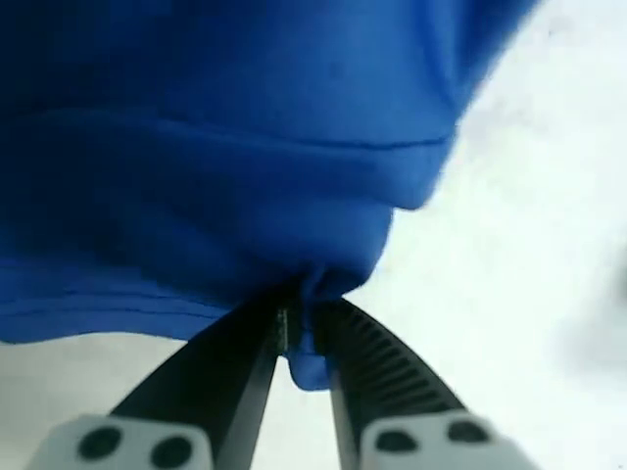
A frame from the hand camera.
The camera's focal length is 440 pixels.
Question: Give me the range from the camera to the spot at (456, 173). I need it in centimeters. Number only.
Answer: 9.9

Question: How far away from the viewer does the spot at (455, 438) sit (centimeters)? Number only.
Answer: 7.4

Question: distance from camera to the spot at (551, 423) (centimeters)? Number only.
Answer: 14.9

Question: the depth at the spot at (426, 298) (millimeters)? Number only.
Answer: 121

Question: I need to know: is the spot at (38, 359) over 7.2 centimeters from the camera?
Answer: yes

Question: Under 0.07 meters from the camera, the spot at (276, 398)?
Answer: no

